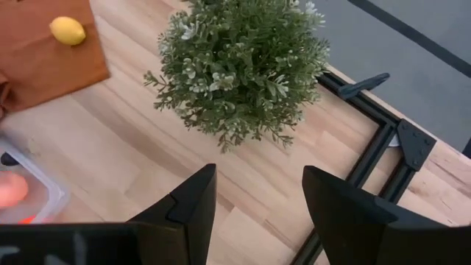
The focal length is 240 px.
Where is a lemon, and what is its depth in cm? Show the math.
Pixel: (66, 31)
Endpoints: (59, 41), (76, 20)
Apparent size = sqrt((76 - 59)^2 + (41 - 20)^2) = 27 px
True size: about 4.5 cm
Depth = focal length * true size / apparent size = 240 * 4.5 / 27 = 40.0 cm
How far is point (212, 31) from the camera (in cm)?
20.1
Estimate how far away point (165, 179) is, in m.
0.380
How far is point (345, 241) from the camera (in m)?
0.076
